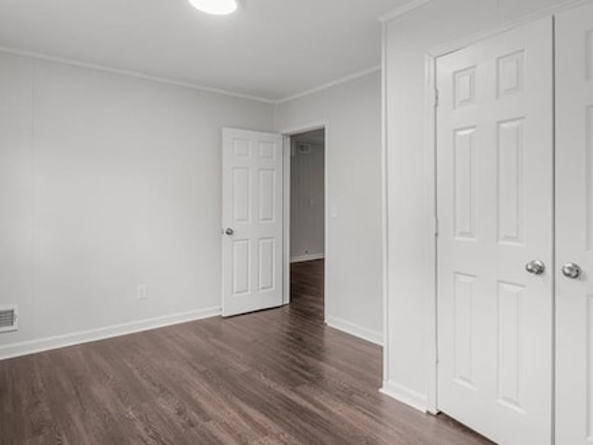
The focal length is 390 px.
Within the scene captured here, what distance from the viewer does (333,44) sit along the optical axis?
9.95ft

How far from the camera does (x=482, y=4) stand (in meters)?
2.05

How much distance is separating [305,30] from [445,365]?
242 cm

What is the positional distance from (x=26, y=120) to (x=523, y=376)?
3957mm

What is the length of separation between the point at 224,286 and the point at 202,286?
238 mm

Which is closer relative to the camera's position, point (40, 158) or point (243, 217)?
point (40, 158)

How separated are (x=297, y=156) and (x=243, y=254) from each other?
394cm

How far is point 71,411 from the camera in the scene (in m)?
2.44

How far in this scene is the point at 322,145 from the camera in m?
8.35

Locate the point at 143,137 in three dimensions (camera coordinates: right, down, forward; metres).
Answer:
(-1.55, -0.86, 3.83)

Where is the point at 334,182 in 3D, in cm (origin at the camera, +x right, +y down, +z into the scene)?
(40, -44, 412)

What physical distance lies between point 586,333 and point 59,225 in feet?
12.4

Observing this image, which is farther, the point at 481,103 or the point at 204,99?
the point at 204,99

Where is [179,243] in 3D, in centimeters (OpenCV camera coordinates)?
(-125, 21, 415)

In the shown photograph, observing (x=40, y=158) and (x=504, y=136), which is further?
(x=40, y=158)

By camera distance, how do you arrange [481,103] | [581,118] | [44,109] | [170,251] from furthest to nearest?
[170,251] → [44,109] → [481,103] → [581,118]

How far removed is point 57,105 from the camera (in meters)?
3.33

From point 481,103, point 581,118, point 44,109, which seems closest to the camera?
point 581,118

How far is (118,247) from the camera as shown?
147 inches

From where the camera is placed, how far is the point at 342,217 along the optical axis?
4047mm

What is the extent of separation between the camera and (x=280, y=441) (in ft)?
7.05

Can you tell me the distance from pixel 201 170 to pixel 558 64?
3373 millimetres

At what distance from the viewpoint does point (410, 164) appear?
2.45 metres
